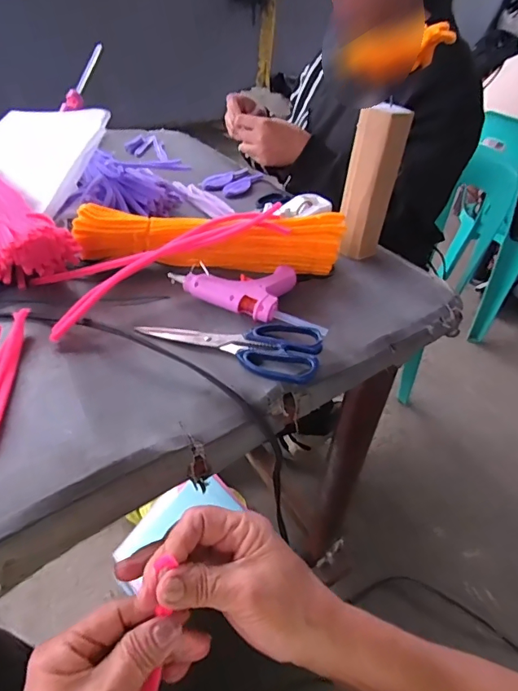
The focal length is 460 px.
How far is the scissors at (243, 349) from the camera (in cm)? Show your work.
Edges: (135, 330), (321, 345)
Actual span across the line of sight ≈ 17.4 cm
Apparent span = √((321 - 135)² + (345 - 330)²) = 187 px
Depth = focal length · actual span / apparent span = 460 · 17.4 / 187 = 42.8 cm
